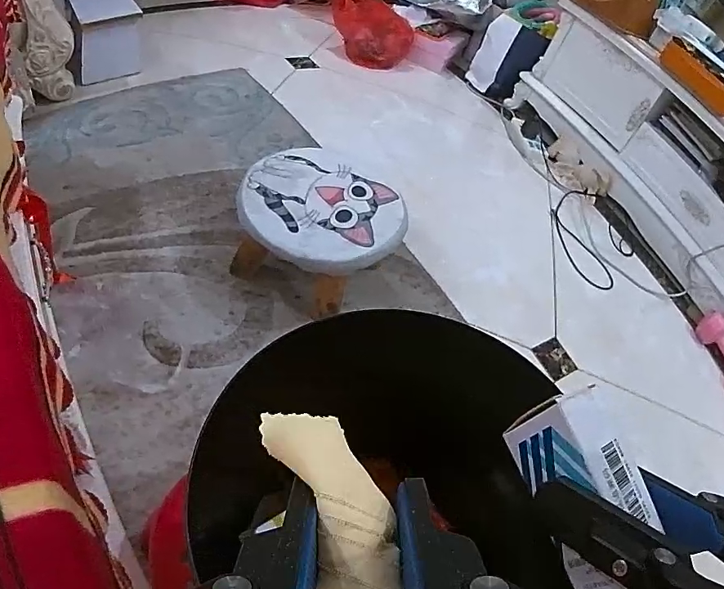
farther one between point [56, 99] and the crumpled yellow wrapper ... Point [56, 99].
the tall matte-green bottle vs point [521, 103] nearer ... Can't see any tall matte-green bottle.
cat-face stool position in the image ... [322, 208]
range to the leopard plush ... Can't see any leopard plush.
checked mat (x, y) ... No checked mat in this image.
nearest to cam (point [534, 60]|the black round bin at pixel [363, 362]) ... The black round bin at pixel [363, 362].
